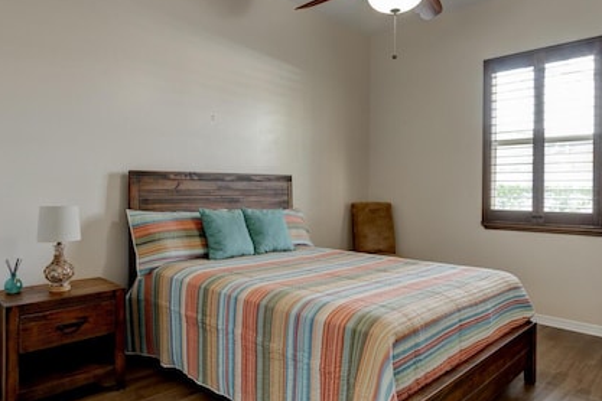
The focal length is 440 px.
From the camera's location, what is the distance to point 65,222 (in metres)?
2.31

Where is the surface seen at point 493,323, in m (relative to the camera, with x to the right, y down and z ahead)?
(0.97, 0.62, 2.27)

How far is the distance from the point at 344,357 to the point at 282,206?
239cm

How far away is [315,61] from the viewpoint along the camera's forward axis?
4.41 m

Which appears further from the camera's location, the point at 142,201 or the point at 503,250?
the point at 503,250

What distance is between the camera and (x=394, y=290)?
2.13 metres

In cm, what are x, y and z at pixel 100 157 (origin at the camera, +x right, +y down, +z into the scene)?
(-134, -29, 288)

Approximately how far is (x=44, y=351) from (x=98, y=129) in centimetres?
141

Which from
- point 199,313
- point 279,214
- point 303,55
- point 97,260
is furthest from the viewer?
point 303,55

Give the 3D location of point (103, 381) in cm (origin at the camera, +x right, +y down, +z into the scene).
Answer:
(-115, 104, 255)

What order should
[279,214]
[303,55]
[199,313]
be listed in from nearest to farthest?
[199,313], [279,214], [303,55]

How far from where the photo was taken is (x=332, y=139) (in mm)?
4637

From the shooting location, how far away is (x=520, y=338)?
8.23ft

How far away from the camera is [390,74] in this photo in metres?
4.80

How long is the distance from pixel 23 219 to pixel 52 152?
439 mm

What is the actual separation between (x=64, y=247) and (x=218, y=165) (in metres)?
1.32

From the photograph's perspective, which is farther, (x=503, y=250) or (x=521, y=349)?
(x=503, y=250)

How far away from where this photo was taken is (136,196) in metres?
3.00

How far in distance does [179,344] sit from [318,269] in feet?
2.98

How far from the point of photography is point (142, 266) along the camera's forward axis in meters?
2.78

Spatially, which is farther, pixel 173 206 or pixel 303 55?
pixel 303 55

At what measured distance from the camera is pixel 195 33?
11.1 feet

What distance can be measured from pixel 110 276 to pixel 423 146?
3187 mm
